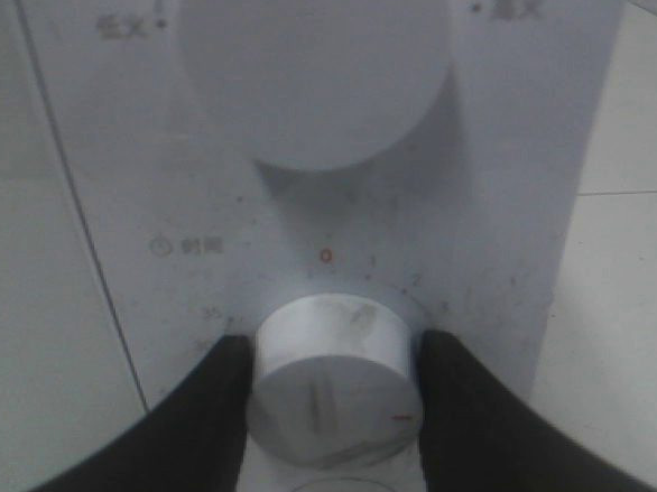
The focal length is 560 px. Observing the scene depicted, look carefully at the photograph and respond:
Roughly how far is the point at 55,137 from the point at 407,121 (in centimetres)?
6.3

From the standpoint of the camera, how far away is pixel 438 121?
0.096m

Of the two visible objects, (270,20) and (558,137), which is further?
(558,137)

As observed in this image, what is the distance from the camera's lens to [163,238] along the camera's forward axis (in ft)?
0.366

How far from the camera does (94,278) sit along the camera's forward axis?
0.118 metres

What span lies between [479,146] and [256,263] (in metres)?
0.049

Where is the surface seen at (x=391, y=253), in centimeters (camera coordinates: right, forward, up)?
(1.3, 11.2, -0.2)

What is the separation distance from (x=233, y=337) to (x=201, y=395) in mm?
23

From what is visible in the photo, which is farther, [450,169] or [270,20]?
[450,169]

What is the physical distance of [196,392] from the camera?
0.090 meters

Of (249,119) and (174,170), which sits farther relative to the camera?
(174,170)

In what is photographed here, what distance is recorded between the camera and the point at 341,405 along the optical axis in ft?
0.374

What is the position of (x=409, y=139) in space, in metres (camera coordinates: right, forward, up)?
(0.014, 0.098, 0.019)

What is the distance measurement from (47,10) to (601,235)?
347mm

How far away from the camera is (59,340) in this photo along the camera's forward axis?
12.8 centimetres

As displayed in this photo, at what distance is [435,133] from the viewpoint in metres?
0.098

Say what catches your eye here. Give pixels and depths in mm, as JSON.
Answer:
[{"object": "larger round power knob", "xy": [315, 64], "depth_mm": 75}]

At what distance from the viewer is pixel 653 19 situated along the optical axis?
0.770 meters
